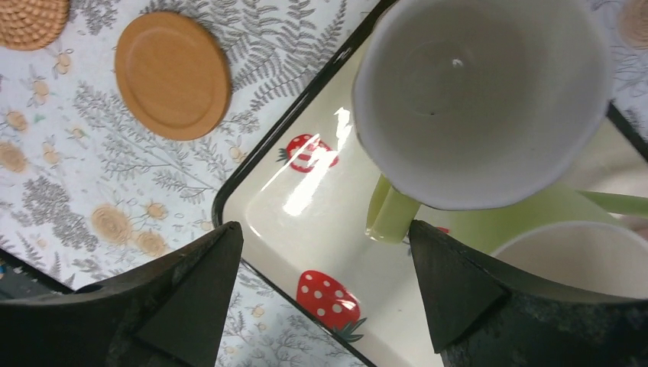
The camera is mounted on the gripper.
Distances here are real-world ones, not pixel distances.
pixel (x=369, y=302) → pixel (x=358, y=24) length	221 millimetres
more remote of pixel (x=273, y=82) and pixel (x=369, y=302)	Pixel (x=369, y=302)
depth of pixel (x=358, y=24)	213 millimetres
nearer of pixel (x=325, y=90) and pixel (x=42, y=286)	Pixel (x=325, y=90)
